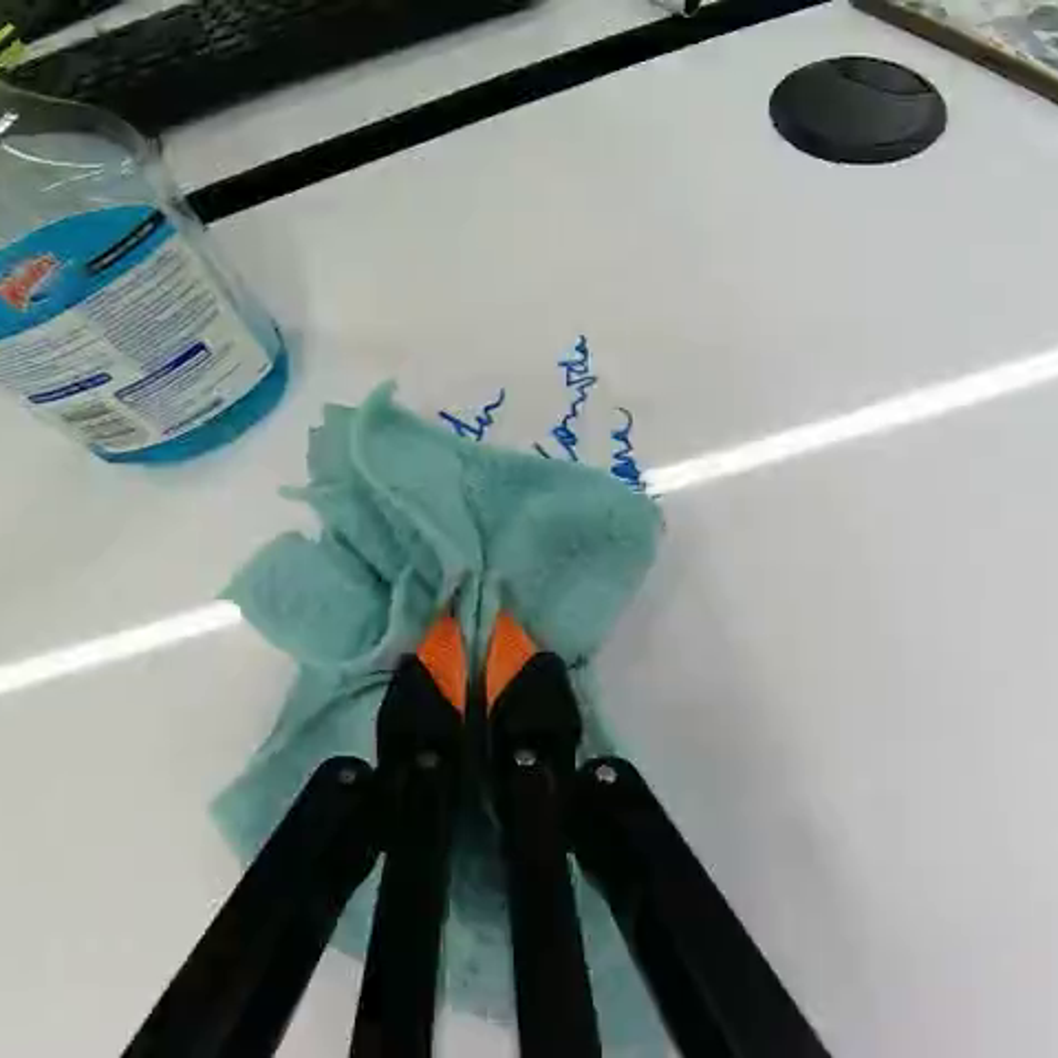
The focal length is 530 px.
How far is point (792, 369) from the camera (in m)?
0.239
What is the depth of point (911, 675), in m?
0.190
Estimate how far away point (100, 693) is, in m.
0.238
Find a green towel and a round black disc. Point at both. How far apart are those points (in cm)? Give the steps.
Green towel: pixel (360, 532), depth ≈ 17.4 cm
Round black disc: pixel (860, 106), depth ≈ 27.9 cm
Gap in the image plane ≈ 34.5 cm
Depth gap = 27.9 - 17.4 = 10.5 cm
Straight-line distance = √(gap in the image plane² + depth gap²) = √(34.5² + 10.5²) = 36.1 cm
